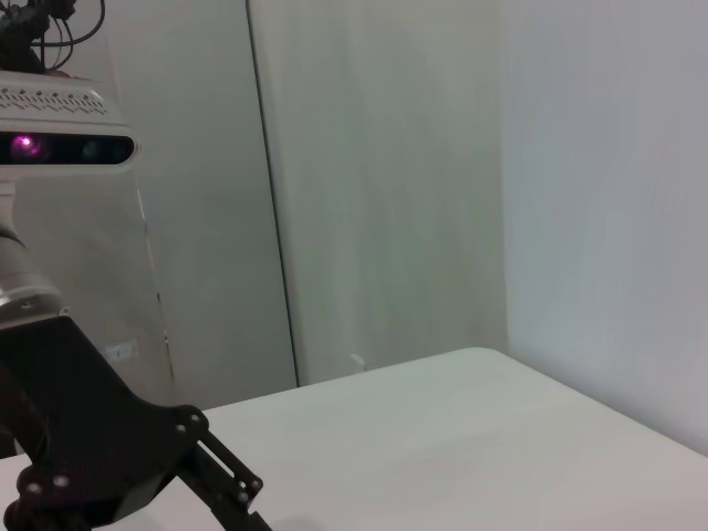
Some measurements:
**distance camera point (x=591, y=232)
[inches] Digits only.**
23.3

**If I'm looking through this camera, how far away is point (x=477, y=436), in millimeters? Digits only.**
574

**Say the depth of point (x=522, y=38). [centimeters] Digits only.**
63.6

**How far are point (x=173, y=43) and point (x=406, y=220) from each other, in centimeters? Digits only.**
98.4

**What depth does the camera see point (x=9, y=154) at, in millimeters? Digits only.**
320

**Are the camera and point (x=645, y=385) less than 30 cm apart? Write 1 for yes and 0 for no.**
0

